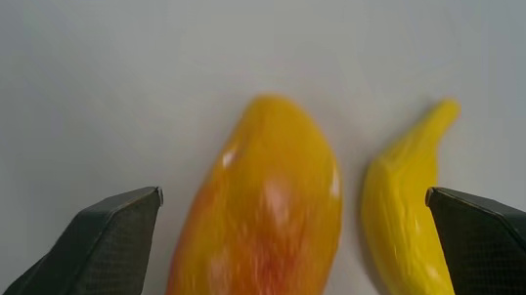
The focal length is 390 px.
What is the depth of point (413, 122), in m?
0.171
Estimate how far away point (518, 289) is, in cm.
6.6
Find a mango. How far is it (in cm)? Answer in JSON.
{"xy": [255, 252], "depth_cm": 11.6}
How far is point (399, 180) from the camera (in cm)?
14.3
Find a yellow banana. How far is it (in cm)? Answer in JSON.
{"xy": [398, 224], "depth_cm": 13.9}
